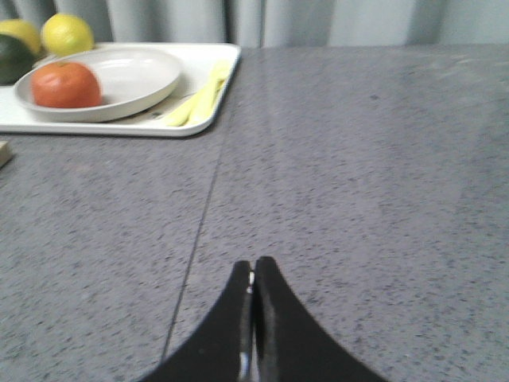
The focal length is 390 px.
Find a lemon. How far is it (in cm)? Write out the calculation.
Location: (66, 33)
Edge pixels: (42, 39), (90, 27)
Span in the image = √((90 − 42)² + (39 − 27)²) = 49 px
Real span ≈ 7.0 cm
Depth = focal length × real span ÷ span in the image = 390 × 7.0 ÷ 49 = 55.7 cm
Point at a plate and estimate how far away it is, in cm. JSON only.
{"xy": [137, 77], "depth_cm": 55.3}
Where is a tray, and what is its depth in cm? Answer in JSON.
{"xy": [196, 57], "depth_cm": 60.9}
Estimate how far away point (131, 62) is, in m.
0.576
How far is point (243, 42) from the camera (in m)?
0.655
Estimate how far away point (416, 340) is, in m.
0.224
